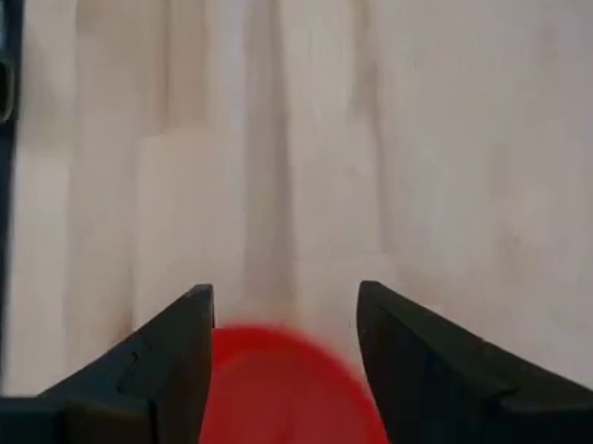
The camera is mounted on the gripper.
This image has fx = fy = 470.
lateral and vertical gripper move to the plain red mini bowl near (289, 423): Right by 0.6 in, down by 4.5 in
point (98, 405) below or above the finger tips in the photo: Below
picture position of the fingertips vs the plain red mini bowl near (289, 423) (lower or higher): Higher
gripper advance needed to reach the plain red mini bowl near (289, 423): 3.2 in
